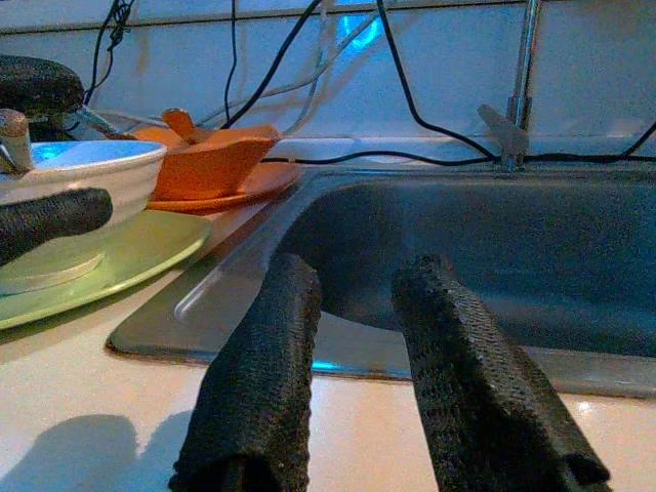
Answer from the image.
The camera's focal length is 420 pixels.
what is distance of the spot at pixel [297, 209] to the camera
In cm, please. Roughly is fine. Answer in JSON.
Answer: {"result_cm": 36}
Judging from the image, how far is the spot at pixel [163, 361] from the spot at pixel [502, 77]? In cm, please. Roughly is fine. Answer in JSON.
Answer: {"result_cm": 47}
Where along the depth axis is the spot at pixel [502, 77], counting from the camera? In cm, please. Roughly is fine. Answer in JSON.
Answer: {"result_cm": 47}
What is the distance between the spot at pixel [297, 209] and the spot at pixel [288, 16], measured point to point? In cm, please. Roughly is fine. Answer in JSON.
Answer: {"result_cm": 28}
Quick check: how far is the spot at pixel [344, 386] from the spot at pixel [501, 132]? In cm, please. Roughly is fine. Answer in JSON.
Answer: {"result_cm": 39}
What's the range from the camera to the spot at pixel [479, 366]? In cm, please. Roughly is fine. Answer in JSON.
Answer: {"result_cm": 6}
